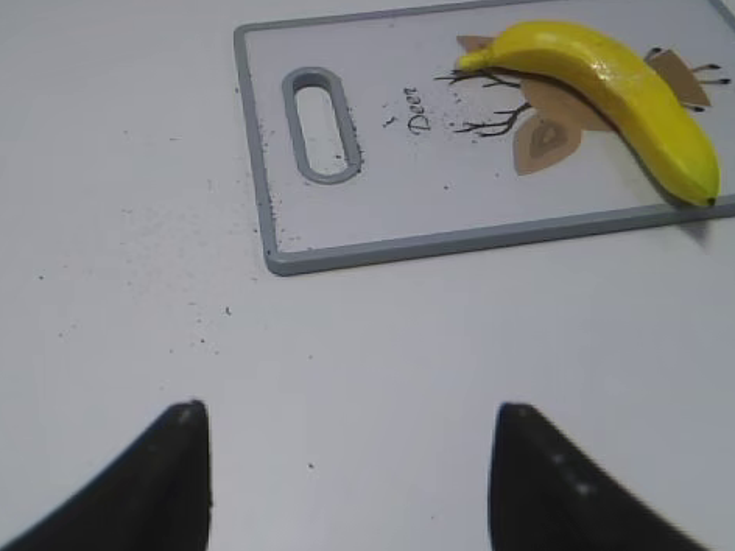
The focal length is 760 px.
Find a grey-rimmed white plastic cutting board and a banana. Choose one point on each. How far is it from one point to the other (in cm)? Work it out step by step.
Grey-rimmed white plastic cutting board: at (436, 190), depth ≈ 45.6 cm
Banana: at (572, 53), depth ≈ 49.1 cm
Difference across the image ≈ 12.8 cm
Depth difference = 49.1 − 45.6 = 3.5 cm
Straight-line distance = √(difference across the image² + depth difference²) = √(12.8² + 3.5²) = 13.3 cm
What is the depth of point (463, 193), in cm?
45.5
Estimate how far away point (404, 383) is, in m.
0.38
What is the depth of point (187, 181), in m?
0.47
